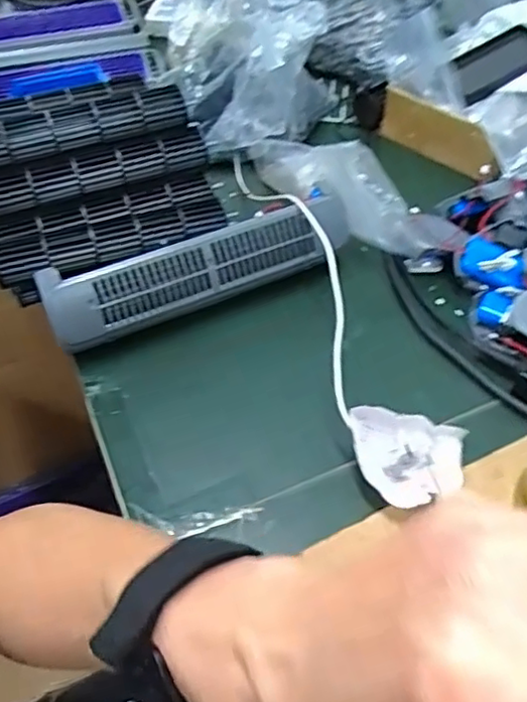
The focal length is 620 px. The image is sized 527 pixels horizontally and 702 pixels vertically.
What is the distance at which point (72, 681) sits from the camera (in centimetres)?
58.4

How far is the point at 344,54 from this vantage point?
0.845m

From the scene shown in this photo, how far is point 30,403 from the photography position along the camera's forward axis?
1.031 meters

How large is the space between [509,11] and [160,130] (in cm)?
49.2

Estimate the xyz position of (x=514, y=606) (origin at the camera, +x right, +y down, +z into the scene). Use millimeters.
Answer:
(50, 51, 128)

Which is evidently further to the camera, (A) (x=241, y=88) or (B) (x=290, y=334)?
(A) (x=241, y=88)

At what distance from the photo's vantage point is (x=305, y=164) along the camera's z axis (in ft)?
2.204

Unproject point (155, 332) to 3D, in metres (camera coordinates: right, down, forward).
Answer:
(-0.103, -0.018, 0.593)

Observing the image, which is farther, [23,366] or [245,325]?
[23,366]

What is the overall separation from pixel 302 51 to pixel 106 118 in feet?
0.779

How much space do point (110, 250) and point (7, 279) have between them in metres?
0.095

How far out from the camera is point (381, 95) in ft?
2.514

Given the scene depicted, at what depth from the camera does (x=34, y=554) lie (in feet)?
0.884

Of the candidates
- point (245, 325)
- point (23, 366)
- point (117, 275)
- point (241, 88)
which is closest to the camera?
point (117, 275)

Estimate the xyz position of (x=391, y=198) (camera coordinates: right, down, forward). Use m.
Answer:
(0.142, -0.169, 0.689)

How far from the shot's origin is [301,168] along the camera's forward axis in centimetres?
66.7

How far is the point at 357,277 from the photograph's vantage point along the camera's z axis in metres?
0.649

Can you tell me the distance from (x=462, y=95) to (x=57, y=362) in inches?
27.85

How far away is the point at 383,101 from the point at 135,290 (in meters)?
0.422

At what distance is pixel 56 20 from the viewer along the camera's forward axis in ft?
2.576

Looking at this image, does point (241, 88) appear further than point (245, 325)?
Yes

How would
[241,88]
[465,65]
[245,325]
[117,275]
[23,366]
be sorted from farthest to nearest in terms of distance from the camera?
[23,366], [465,65], [241,88], [245,325], [117,275]

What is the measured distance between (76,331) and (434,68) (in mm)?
561
